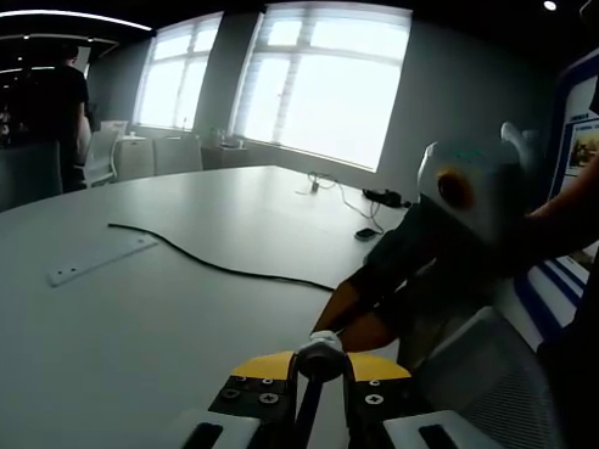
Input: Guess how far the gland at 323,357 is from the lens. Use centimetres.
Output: 11 centimeters
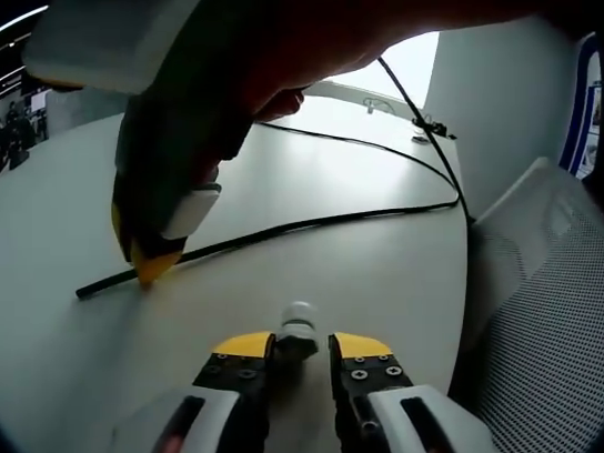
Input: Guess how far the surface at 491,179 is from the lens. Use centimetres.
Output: 170 centimeters
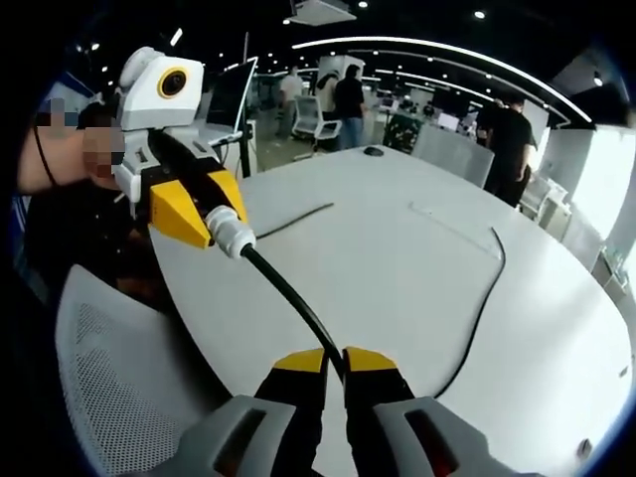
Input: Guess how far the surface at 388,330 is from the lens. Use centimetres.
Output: 27 centimeters
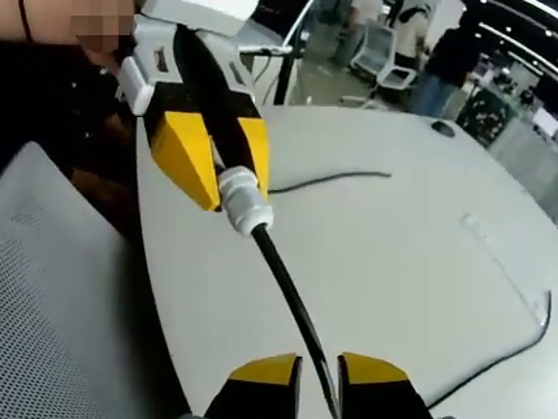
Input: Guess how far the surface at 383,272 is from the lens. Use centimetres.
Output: 36 centimeters
